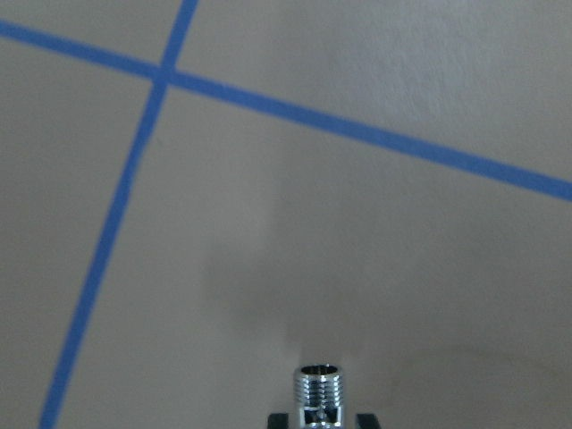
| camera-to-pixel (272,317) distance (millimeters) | 222 |
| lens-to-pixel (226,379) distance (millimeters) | 220 |
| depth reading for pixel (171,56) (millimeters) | 247 |
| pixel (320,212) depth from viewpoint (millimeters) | 227 |
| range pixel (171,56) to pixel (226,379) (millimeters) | 188 |
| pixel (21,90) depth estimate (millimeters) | 252 |
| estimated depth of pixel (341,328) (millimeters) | 219 |
